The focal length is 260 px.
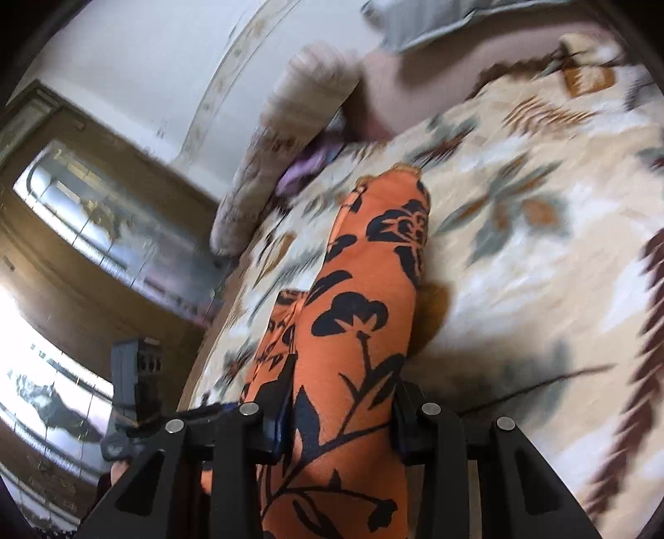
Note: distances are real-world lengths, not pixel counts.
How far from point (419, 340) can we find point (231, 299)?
2.068 feet

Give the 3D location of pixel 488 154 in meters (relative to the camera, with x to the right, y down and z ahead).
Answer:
(0.197, -0.180, 0.253)

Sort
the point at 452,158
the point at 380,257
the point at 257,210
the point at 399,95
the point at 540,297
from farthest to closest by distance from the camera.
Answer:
the point at 257,210
the point at 399,95
the point at 452,158
the point at 540,297
the point at 380,257

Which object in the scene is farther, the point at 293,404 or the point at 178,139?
the point at 178,139

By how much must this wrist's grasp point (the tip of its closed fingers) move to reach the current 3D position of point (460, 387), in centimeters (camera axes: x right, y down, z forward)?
(9.0, 3.4, 3.4)

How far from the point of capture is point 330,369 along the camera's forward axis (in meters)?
0.083

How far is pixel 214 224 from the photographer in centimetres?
78.4

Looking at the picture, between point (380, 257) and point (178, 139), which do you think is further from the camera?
point (178, 139)

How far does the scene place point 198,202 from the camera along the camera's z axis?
1.113 m

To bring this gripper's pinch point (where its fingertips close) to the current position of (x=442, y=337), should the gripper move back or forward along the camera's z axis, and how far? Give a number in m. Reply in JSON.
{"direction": "forward", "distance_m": 0.069}

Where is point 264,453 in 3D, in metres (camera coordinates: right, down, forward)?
(-0.021, 0.047, 0.062)

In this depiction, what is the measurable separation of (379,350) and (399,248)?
56 millimetres

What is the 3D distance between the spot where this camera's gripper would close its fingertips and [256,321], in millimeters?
399

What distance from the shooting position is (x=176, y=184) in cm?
103.3

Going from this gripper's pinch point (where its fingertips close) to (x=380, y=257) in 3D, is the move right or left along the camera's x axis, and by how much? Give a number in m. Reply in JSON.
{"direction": "right", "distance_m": 0.020}

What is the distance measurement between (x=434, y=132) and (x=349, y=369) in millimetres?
466

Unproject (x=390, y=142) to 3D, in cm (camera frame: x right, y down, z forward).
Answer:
(11.5, -32.2, 47.2)

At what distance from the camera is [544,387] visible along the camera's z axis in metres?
0.116

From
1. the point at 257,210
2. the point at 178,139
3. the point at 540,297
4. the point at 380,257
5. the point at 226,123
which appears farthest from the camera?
the point at 178,139

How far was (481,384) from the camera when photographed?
15.3 centimetres

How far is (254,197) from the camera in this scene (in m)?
0.634

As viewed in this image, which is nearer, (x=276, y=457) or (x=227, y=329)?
(x=276, y=457)

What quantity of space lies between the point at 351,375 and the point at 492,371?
130 millimetres

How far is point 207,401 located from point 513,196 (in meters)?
0.630

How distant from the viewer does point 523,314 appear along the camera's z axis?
0.154 metres

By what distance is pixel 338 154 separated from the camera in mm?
572

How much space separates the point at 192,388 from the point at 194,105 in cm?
112.8
